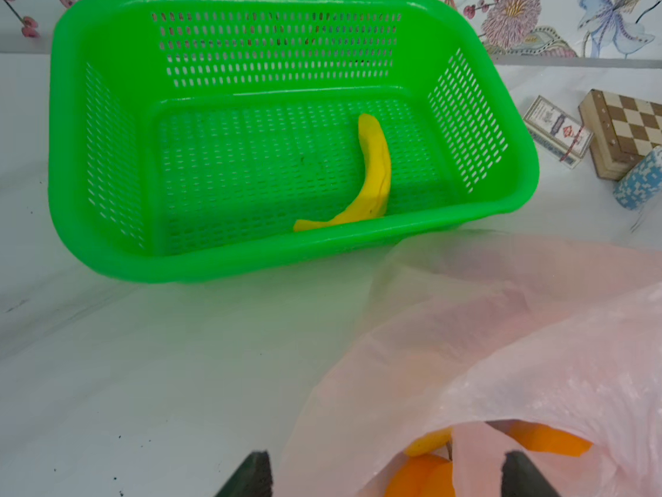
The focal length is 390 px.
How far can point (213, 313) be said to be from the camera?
13.85 inches

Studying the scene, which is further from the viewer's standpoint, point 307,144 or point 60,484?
point 307,144

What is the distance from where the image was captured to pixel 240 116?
443mm

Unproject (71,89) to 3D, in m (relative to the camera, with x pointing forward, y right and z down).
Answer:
(0.317, -0.184, -0.108)

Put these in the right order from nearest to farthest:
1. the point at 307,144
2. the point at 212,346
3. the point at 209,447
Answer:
the point at 209,447 < the point at 212,346 < the point at 307,144

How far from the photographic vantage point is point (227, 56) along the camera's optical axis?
0.421 metres

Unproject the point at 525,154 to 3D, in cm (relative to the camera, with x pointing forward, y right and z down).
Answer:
(34.1, 17.9, -8.1)

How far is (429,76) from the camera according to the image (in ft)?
1.494

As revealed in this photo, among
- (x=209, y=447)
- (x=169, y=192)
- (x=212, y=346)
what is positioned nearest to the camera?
(x=209, y=447)

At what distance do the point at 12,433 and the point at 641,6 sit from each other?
886 millimetres

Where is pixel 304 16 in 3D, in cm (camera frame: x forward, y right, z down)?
(40.5, -2.3, -21.7)

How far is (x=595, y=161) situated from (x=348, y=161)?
1.078ft

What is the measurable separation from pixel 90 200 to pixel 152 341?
0.111 meters

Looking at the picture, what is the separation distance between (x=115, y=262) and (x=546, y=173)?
0.456m

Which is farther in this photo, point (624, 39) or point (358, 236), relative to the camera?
point (624, 39)

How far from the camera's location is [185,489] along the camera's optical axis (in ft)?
0.971

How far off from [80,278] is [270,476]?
1.050ft

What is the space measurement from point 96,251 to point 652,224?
0.576m

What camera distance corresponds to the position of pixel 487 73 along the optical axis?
0.380 m

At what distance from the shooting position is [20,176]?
1.279 feet

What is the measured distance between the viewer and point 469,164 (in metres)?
0.410

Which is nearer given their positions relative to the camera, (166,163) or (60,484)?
(60,484)

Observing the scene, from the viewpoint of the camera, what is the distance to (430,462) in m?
0.270
